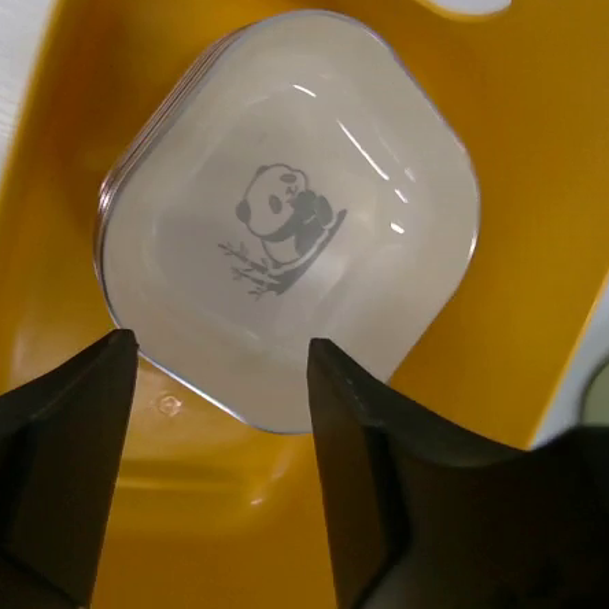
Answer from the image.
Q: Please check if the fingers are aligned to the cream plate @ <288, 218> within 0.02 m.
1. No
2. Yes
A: 1
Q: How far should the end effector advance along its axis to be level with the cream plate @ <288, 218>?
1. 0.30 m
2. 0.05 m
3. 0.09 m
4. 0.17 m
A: 3
